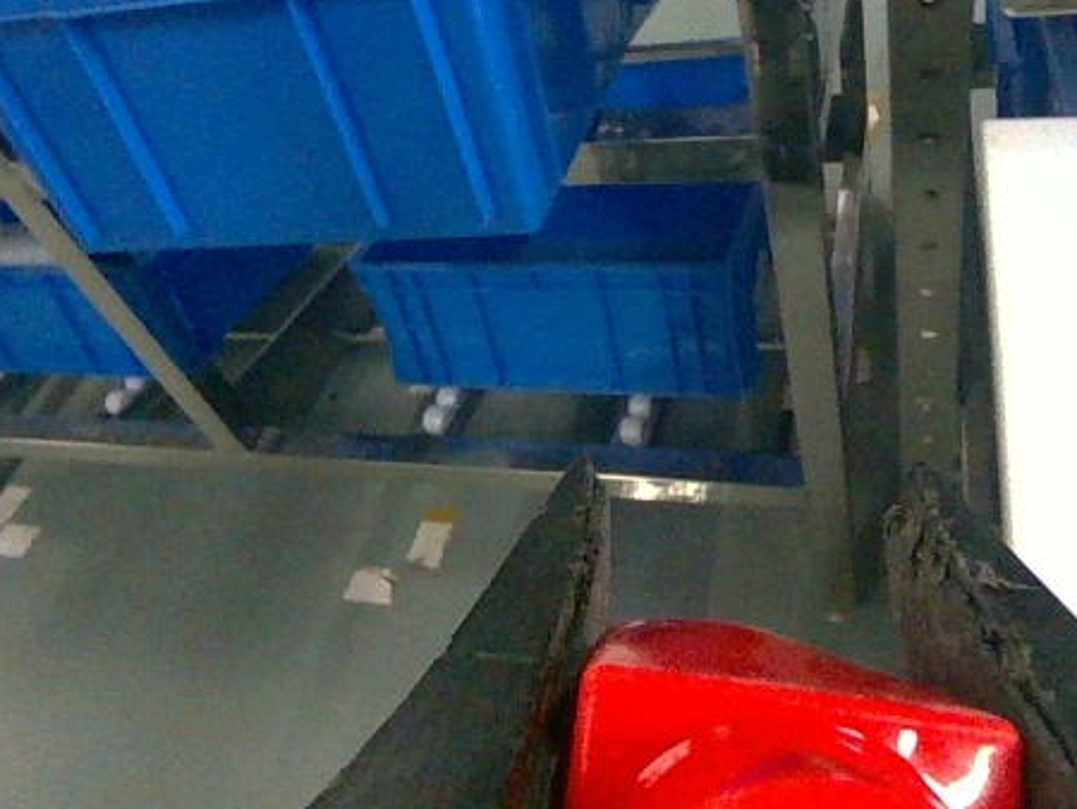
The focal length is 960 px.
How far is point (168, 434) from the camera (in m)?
1.127
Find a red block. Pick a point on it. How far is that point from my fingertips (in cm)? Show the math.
Where the fingertips would meet: at (746, 490), depth ~ 10.1 cm
Red block: at (788, 731), depth ~ 6.9 cm
Forward = object depth - fingertip depth = 6.9 - 10.1 = -3.2 cm
Right of the fingertips ~ 0.0 cm
Down from the fingertips ~ 1.0 cm
Straight-line distance = sqrt(forward**2 + right**2 + down**2) = sqrt((-3.2)**2 + 0.0**2 + 1.0**2) = 3.4 cm
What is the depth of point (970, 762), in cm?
7.0
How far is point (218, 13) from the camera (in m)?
0.477
